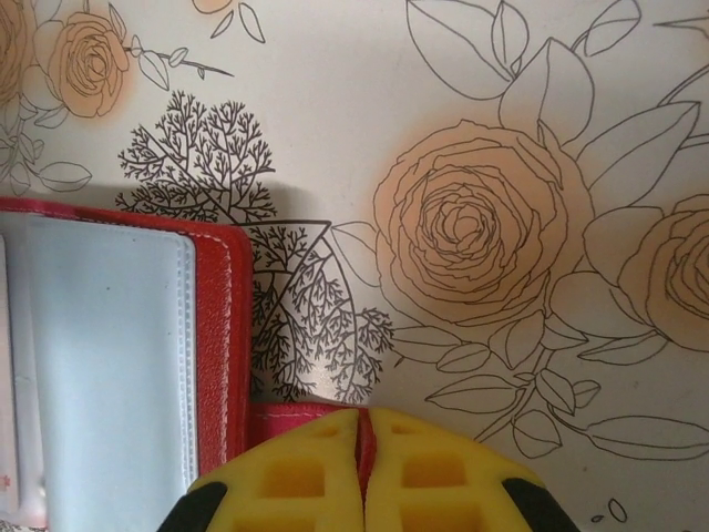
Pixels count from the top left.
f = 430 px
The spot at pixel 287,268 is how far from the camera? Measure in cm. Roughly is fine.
10cm
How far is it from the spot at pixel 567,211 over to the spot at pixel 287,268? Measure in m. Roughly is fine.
0.06m
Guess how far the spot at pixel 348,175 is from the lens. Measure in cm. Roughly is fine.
9cm
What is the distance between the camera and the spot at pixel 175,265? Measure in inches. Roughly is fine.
3in
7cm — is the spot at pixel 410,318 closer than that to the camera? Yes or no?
no
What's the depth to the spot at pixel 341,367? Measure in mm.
96mm
